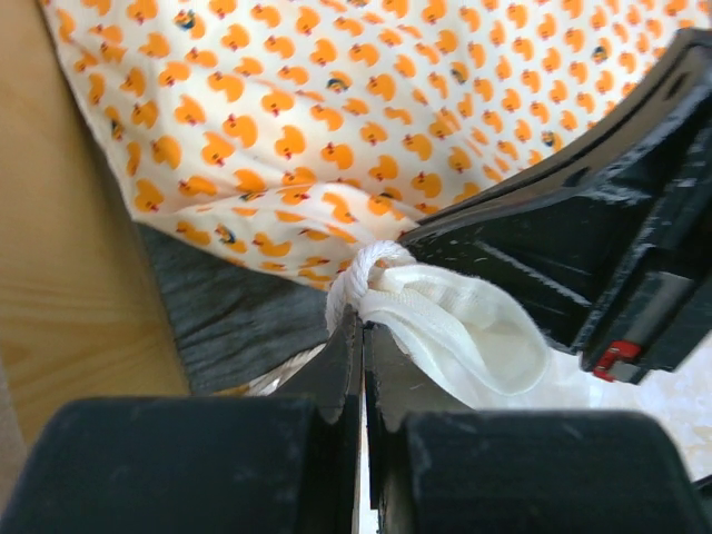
Operator: Estimate how far from the lens the point at (423, 236) is. Measure in cm.
Robot: 17.9 cm
Operator: Judge whether the point at (55, 131) lies more than 10 cm away from the camera. (yes/no)
Robot: Yes
Operator: Could you check which is nearer to the camera, the point at (302, 78) or the point at (679, 323)?
Robot: The point at (679, 323)
Operator: Looking at this photo, what's the depth of the point at (41, 467), in cm?
Robot: 3.1 cm
